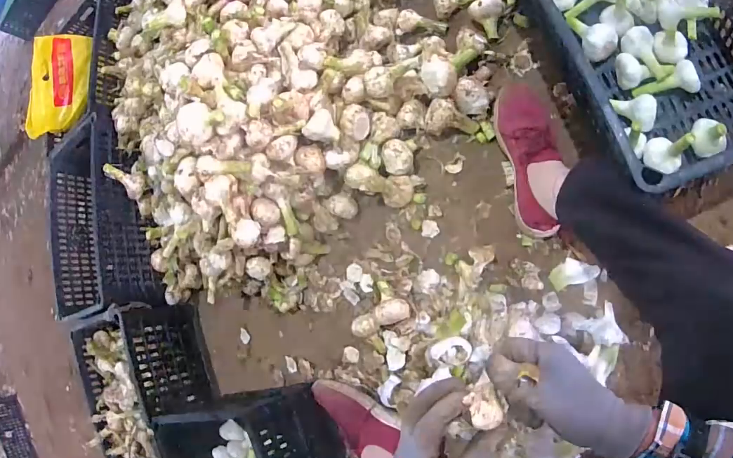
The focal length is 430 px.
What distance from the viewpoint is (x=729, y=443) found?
0.22m

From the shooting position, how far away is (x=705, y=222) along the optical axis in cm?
52.4

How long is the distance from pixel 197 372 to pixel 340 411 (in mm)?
434

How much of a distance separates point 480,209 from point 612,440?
1.516 ft

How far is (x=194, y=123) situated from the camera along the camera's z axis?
59.6 centimetres

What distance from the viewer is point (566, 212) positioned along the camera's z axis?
0.51 meters

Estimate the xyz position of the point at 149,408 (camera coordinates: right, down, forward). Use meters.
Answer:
(-0.468, 0.356, 0.755)

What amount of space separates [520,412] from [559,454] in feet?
0.94

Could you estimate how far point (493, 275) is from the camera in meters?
0.67

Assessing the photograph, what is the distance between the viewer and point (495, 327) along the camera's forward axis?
0.64 meters

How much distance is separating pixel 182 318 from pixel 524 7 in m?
0.98

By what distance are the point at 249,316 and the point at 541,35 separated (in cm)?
79.8

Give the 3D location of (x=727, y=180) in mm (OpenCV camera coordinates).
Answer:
(564, -80, 507)

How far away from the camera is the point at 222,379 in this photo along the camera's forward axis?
92.9 cm

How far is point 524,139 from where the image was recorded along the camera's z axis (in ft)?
1.87

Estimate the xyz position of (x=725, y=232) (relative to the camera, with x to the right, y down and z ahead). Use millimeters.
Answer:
(555, 7, 506)

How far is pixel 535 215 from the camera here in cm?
60.6
